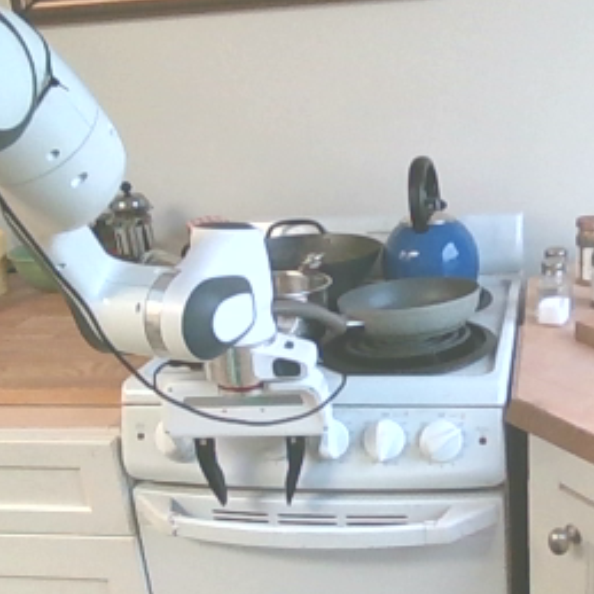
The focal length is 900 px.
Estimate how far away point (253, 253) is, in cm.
96.9
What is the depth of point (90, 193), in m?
0.72
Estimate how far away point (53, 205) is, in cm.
72.1
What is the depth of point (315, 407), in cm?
104.1
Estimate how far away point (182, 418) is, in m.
1.06
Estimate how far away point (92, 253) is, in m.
0.90
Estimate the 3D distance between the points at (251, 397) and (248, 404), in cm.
0.9
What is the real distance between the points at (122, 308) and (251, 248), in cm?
15.0
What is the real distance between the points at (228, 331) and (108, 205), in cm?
20.5
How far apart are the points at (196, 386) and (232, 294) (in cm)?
17.4
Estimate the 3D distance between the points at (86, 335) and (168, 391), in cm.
13.5
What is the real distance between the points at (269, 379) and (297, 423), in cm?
6.6
